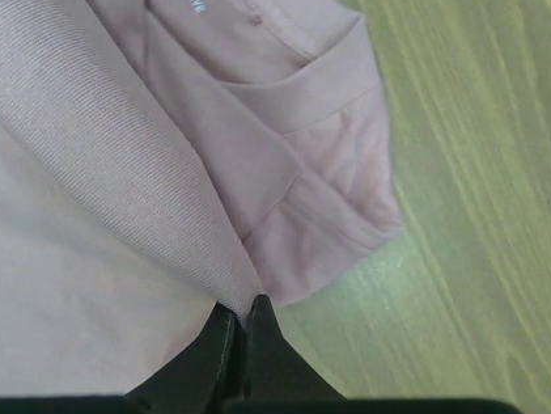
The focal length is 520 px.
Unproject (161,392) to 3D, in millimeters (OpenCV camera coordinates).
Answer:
(-18, 29, 79)

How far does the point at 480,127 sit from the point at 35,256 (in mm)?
196

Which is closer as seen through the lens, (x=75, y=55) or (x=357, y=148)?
(x=75, y=55)

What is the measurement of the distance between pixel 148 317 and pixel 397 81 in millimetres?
146

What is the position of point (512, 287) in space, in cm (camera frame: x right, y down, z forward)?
(11.4, 3.9, 24.7)

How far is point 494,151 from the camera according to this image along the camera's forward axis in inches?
9.31

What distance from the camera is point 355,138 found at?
0.230 m

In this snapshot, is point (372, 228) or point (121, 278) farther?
point (372, 228)

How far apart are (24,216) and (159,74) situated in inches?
3.16

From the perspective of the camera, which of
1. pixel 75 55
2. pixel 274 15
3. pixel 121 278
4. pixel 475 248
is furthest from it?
pixel 475 248

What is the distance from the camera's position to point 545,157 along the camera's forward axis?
23.7 centimetres

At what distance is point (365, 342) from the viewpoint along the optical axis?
0.819ft

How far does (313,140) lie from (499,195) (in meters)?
0.091

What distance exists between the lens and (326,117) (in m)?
0.229

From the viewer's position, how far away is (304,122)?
22.8cm

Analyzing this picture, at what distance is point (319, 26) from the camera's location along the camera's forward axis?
0.736ft

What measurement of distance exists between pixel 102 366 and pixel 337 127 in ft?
0.460

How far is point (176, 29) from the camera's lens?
0.222 m

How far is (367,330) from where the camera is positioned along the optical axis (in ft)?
0.816

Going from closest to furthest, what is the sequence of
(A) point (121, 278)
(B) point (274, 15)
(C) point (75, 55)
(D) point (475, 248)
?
(C) point (75, 55) → (A) point (121, 278) → (B) point (274, 15) → (D) point (475, 248)

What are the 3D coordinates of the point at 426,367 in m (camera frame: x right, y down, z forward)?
(0.075, 0.080, 0.252)

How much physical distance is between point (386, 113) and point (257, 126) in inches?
2.27

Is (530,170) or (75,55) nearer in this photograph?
(75,55)
